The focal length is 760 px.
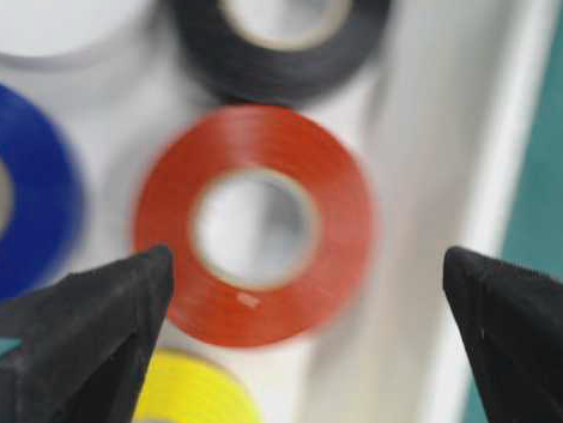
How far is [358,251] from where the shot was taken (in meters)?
0.229

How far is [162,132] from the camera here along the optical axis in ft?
0.805

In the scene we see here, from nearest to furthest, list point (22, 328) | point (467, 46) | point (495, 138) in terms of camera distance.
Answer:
point (22, 328) → point (495, 138) → point (467, 46)

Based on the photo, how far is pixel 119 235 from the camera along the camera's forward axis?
244 millimetres

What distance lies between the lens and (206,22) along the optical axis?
0.228 meters

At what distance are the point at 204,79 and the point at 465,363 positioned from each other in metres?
0.111

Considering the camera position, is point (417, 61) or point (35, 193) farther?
point (417, 61)

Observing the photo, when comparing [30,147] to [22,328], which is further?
[30,147]

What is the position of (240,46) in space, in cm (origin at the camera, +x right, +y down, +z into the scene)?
(-1.2, -4.9, 22.8)

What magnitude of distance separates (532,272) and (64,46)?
15.3cm

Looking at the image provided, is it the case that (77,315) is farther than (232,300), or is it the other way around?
(232,300)

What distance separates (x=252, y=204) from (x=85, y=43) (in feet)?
0.229

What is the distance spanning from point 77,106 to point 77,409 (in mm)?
134

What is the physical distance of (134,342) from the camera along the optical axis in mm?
144

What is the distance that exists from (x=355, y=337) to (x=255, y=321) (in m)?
0.038

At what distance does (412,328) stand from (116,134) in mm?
111

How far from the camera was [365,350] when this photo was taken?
0.245 meters

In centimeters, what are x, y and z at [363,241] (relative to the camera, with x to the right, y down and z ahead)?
(2.5, 0.9, 22.9)

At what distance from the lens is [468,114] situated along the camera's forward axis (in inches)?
8.96

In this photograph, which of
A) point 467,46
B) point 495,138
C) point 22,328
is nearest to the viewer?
point 22,328

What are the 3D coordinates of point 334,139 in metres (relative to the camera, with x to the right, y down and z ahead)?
(0.016, -0.021, 0.229)

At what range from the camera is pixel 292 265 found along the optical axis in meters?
0.233

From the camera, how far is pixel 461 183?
221 mm
